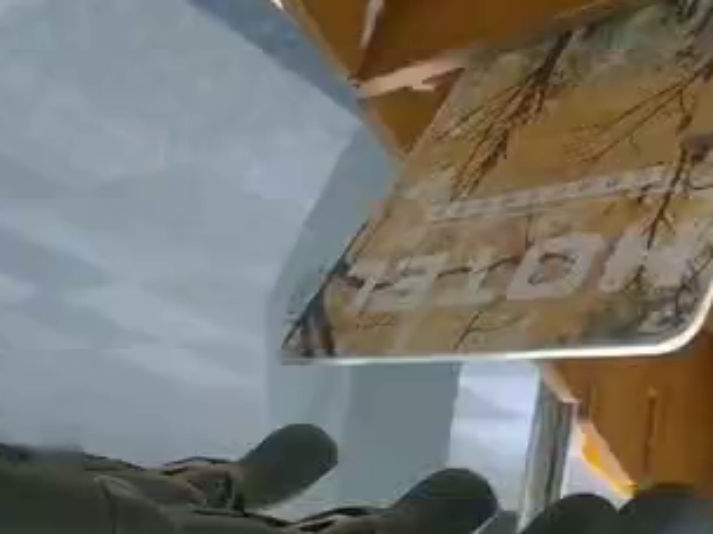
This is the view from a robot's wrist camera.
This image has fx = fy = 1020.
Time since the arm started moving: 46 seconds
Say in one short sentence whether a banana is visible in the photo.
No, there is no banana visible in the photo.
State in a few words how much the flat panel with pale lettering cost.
Can't tell from the photo.
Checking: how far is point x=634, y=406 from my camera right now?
~206 mm
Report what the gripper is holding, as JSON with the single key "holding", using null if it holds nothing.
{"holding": null}
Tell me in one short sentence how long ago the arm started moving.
The arm started moving 46 seconds ago.
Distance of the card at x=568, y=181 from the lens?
~107 mm
